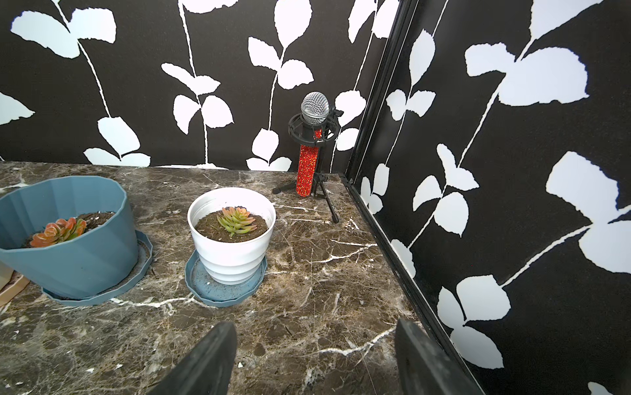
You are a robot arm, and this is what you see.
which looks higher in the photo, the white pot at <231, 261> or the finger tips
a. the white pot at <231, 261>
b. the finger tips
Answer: a
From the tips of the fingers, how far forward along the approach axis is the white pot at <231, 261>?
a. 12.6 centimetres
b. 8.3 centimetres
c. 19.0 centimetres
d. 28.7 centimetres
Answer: c
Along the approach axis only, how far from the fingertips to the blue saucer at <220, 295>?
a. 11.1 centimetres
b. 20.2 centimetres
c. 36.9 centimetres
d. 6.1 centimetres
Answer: b
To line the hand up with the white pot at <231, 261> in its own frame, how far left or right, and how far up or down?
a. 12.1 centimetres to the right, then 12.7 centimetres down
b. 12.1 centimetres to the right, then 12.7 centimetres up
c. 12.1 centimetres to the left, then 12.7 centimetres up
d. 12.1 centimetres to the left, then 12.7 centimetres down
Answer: d
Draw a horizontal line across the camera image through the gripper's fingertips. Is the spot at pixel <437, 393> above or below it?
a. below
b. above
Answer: a
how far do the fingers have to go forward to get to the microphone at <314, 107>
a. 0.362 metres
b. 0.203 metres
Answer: a
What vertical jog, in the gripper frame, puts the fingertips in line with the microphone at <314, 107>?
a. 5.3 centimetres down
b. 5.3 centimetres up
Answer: b
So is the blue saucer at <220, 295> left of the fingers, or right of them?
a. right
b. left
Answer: b
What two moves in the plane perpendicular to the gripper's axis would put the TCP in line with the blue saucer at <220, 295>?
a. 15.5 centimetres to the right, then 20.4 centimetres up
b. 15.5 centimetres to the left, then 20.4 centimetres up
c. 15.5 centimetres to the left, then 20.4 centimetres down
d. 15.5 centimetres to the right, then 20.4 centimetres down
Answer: c
